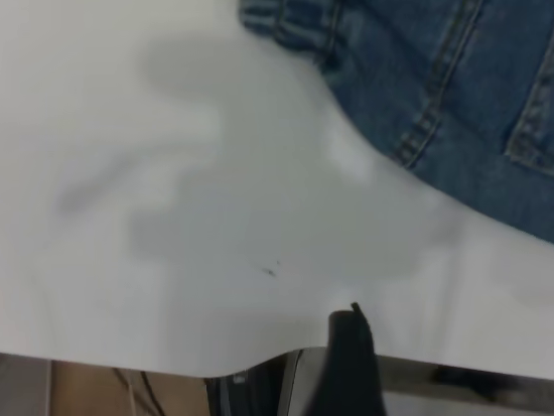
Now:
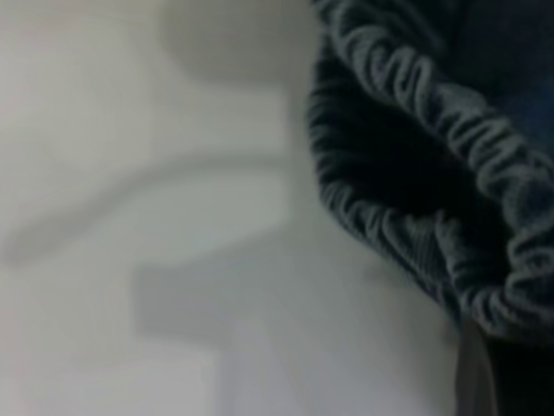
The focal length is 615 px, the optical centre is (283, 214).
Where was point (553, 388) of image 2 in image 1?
on the gripper
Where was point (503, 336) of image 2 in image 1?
on the gripper
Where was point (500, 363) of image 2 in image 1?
on the gripper
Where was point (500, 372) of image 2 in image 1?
on the gripper
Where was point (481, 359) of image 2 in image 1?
on the gripper
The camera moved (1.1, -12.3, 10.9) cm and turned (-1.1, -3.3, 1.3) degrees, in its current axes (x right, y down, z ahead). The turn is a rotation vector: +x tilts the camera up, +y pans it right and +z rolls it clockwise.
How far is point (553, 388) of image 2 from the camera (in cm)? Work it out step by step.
Match in image 1: it moves with the camera, so can't triangulate
Depth by eye ≈ 9.9 cm
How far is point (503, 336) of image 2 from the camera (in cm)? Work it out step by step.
Match in image 1: it moves with the camera, so can't triangulate
Depth by eye ≈ 11.4 cm
